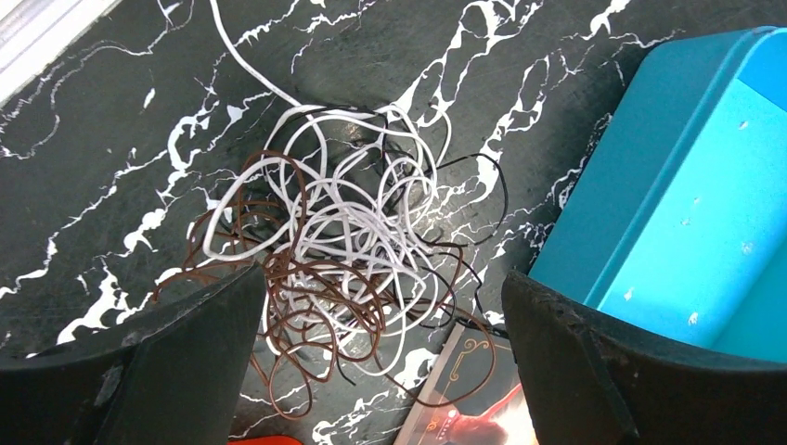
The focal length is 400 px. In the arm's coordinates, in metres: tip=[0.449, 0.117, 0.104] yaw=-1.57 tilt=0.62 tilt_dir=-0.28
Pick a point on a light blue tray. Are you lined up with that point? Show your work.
Light blue tray: pixel (664, 250)
Where the gripper would land if lowered straight down: (356, 225)
Error right in the image ≈ 0.217 m
Error up in the image ≈ -0.033 m
Image right, in the arm's axes = (cos(yaw), sin(yaw)) = (cos(-1.57), sin(-1.57)) = (0.001, -1.000)
Image up, in the arm's axes = (-sin(yaw), cos(yaw)) = (1.000, 0.001)
Move = error right × image right + error up × image up = 0.217 × (0.001, -1.000) + (-0.033) × (1.000, 0.001) = (-0.033, -0.217) m
Goal = tip + move = (0.449, 0.117) + (-0.033, -0.217) = (0.416, -0.100) m
Length of the move = √((-0.033)² + (-0.217)²) = 0.219 m
Lined up (within 0.02 m)? 0.219 ≥ 0.02, so no
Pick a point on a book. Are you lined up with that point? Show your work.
Book: pixel (487, 419)
Where the gripper would land if lowered straight down: (356, 225)
Error right in the image ≈ 0.092 m
Error up in the image ≈ -0.149 m
Image right, in the arm's axes = (cos(yaw), sin(yaw)) = (cos(-1.57), sin(-1.57)) = (0.001, -1.000)
Image up, in the arm's axes = (-sin(yaw), cos(yaw)) = (1.000, 0.001)
Move = error right × image right + error up × image up = 0.092 × (0.001, -1.000) + (-0.149) × (1.000, 0.001) = (-0.149, -0.092) m
Goal = tip + move = (0.449, 0.117) + (-0.149, -0.092) = (0.300, 0.025) m
Length of the move = √((-0.149)² + (-0.092)²) = 0.175 m
Lined up (within 0.02 m)? 0.175 ≥ 0.02, so no
